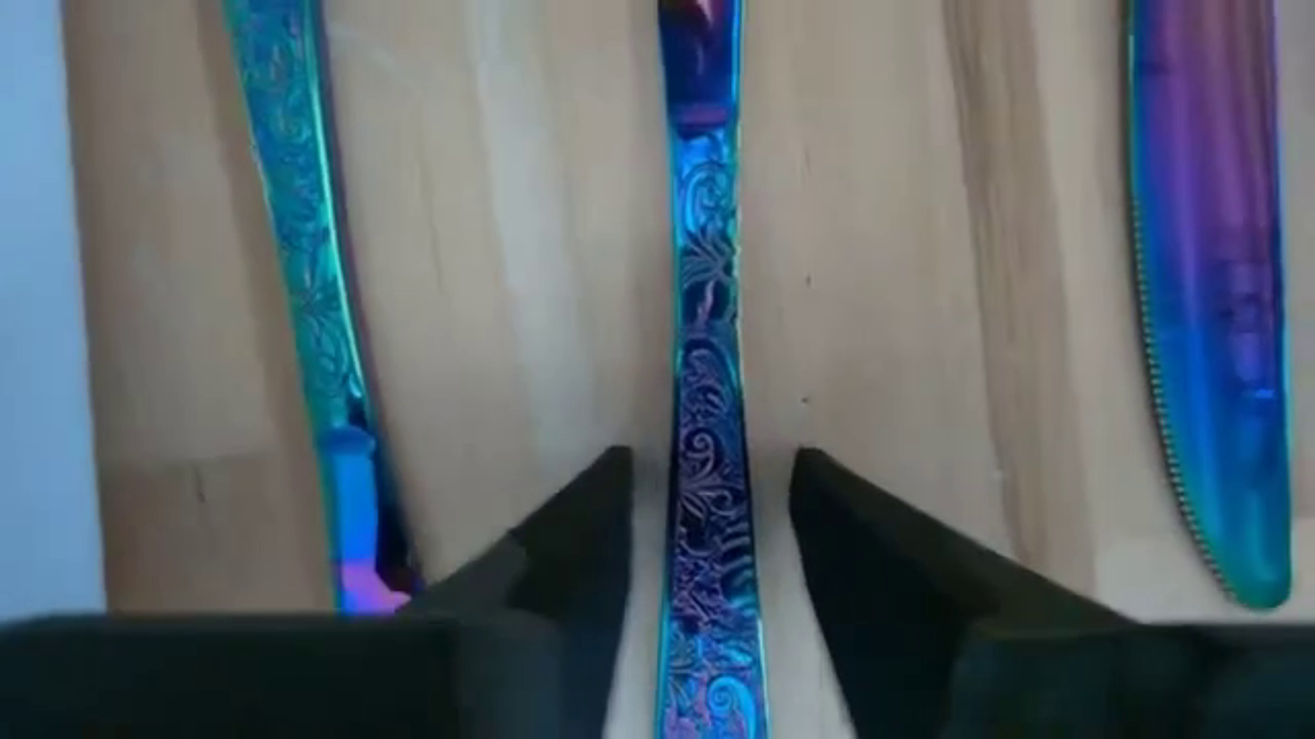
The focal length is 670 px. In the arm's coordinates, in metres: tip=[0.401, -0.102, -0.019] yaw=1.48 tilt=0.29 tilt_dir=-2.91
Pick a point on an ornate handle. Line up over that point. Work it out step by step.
Ornate handle: pixel (705, 308)
Where the gripper would land: (723, 484)
Error right in the picture ≈ -0.003 m
Error up in the picture ≈ 0.028 m
Picture right, in the arm's axes = (cos(yaw), sin(yaw)) = (cos(1.48), sin(1.48)) = (0.091, 0.996)
Picture up, in the arm's axes = (-sin(yaw), cos(yaw)) = (-0.996, 0.091)
Move = error right · picture right + error up · picture up = -0.003 · (0.091, 0.996) + 0.028 · (-0.996, 0.091) = (-0.028, 0.000) m
Target = tip + move = (0.401, -0.102) + (-0.028, 0.000) = (0.373, -0.102) m
Distance to move = √((-0.028)² + 0.000²) = 0.028 m
Lined up already (within 0.02 m)? 0.028 ≥ 0.02, so no
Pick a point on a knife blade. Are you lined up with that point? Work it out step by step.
Knife blade: pixel (1205, 308)
Where the gripper would land: (723, 484)
Error right in the picture ≈ 0.070 m
Error up in the picture ≈ 0.028 m
Picture right, in the arm's axes = (cos(yaw), sin(yaw)) = (cos(1.48), sin(1.48)) = (0.091, 0.996)
Picture up, in the arm's axes = (-sin(yaw), cos(yaw)) = (-0.996, 0.091)
Move = error right · picture right + error up · picture up = 0.070 · (0.091, 0.996) + 0.028 · (-0.996, 0.091) = (-0.022, 0.072) m
Target = tip + move = (0.401, -0.102) + (-0.022, 0.072) = (0.379, -0.030) m
Distance to move = √((-0.022)² + 0.072²) = 0.075 m
Lined up (within 0.02 m)? 0.075 ≥ 0.02, so no
